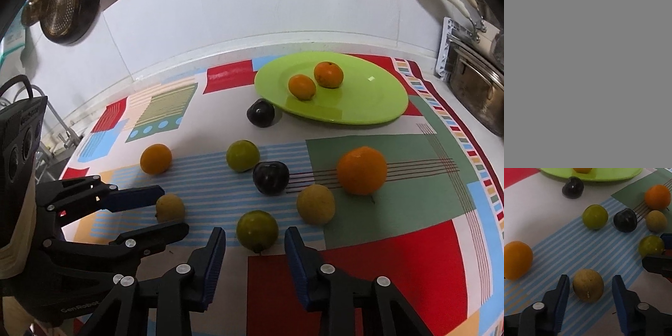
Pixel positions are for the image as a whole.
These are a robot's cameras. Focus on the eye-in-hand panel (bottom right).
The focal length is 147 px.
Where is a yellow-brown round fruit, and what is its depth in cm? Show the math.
Position in the image: (588, 285)
Endpoints: (572, 285), (604, 285)
Apparent span = 604 - 572 = 32 px
Real span ≈ 2.5 cm
Distance from the camera = focal length · real span / apparent span = 147 · 2.5 / 32 = 11.5 cm
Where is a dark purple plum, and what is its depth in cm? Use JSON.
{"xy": [572, 187], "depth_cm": 18.2}
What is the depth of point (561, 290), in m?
0.096
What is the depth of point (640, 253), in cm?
14.4
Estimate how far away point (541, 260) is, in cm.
14.0
